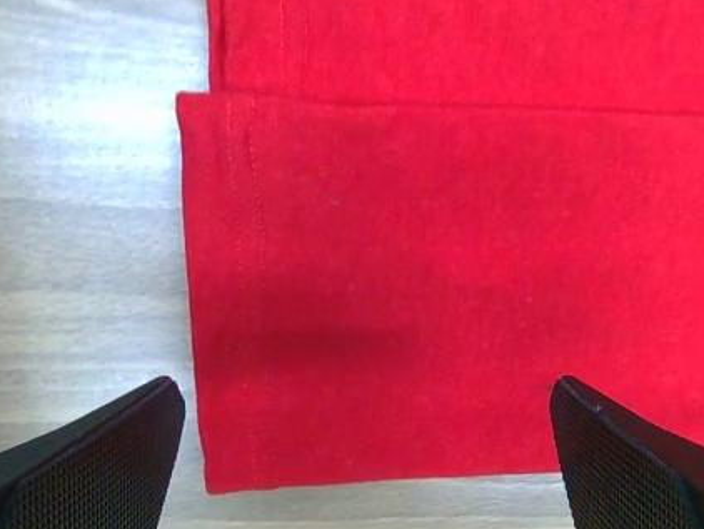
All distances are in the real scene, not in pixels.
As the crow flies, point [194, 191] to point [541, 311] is 11.6 cm.
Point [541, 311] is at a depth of 21.2 cm.
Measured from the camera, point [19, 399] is 20.7 cm away.
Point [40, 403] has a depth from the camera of 20.7 cm.
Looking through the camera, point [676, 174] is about 20.6 cm away.
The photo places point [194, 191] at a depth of 19.7 cm.
